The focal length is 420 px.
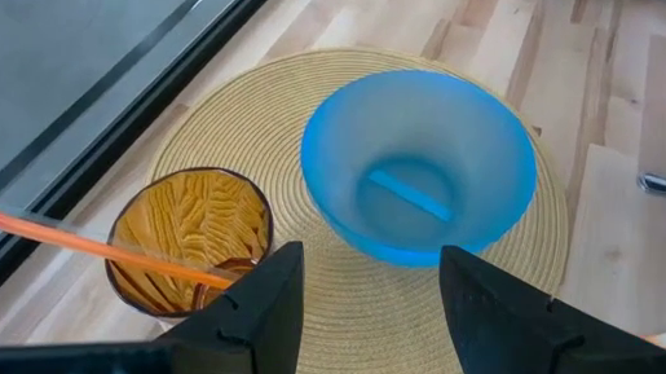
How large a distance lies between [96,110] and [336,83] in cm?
142.9

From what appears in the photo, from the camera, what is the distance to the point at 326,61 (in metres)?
0.46

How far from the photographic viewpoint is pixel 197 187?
0.811ft

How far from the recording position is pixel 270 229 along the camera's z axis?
0.22m

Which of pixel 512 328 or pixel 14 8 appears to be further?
pixel 14 8

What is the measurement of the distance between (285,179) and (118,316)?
16.9 centimetres

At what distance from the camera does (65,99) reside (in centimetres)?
159.3

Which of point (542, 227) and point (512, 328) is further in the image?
point (542, 227)

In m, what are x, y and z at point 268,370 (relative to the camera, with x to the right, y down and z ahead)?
(-0.011, 0.031, 0.071)

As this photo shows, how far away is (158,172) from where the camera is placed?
381 mm

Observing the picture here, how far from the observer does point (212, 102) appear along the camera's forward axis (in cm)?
43.0

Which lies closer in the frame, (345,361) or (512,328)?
(512,328)

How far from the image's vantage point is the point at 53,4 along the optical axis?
1.93 meters

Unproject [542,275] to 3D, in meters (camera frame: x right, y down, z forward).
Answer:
(0.160, 0.067, 0.315)

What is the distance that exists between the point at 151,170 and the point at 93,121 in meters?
1.36

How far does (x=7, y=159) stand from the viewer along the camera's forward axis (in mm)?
1442

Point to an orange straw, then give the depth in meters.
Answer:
[38,227], 0.193 meters

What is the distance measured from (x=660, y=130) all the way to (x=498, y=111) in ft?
0.63
